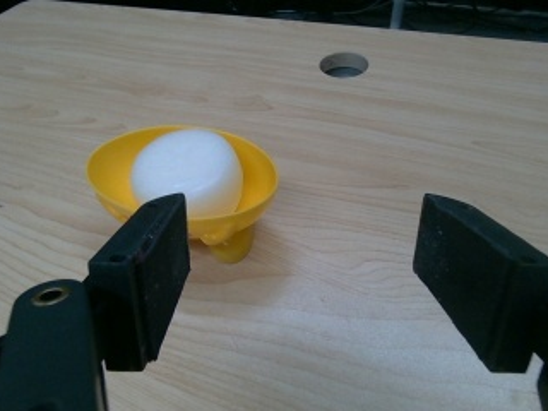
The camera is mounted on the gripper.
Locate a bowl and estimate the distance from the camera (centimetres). (259, 182), 22.9 centimetres
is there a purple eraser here No.
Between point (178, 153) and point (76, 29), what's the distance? 41.4 centimetres.
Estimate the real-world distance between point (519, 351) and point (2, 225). 33.7 centimetres.
